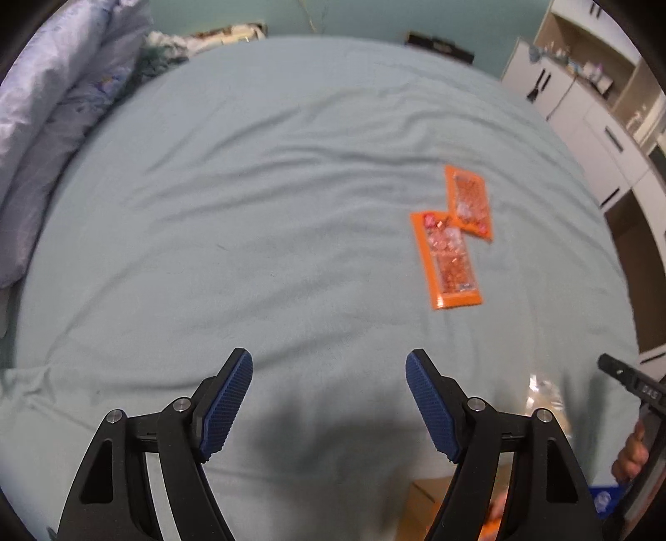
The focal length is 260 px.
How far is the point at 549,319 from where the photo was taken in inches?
9.19

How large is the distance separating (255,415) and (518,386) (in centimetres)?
26.3

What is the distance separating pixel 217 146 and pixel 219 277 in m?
0.193

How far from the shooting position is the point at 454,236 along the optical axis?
0.847 ft

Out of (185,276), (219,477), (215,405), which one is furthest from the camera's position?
(185,276)

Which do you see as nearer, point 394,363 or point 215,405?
point 215,405

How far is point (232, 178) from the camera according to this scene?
26.3cm

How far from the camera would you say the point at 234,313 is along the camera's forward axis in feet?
0.690

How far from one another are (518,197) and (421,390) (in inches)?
14.57

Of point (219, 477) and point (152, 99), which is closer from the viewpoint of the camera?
point (219, 477)

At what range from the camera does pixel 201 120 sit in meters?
0.308

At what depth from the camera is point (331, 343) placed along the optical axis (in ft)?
0.685

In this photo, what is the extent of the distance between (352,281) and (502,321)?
170 mm

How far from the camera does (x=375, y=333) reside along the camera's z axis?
215mm

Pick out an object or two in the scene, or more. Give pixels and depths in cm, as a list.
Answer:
- pale bed sheet (250, 233): 24.0 cm

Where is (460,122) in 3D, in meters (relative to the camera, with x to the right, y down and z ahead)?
(0.239, -0.294, 0.358)

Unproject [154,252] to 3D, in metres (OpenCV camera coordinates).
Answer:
(-0.185, -0.032, 0.224)

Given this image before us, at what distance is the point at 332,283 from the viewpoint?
227 millimetres
